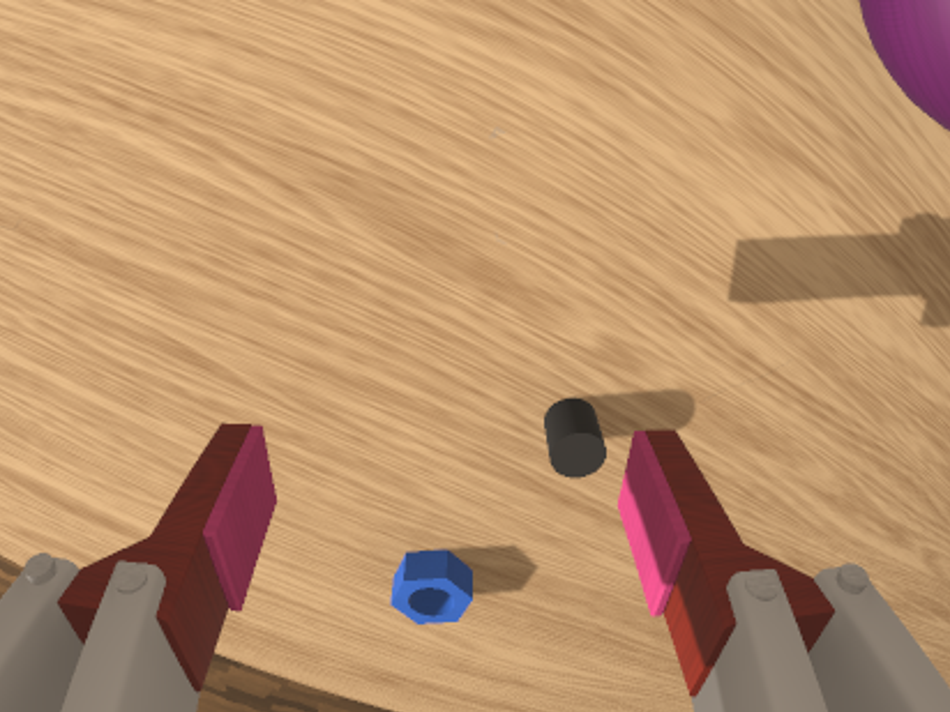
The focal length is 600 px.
forward gripper travel left to the nut at (x=432, y=572) - 5.6cm.
forward gap from the gripper tips along the tool axis to point (x=810, y=326) - 6.1cm.
gripper approach offset of the cap at (x=575, y=438) - 4.6cm.
the cap at (x=575, y=438) left/right of gripper - Right.
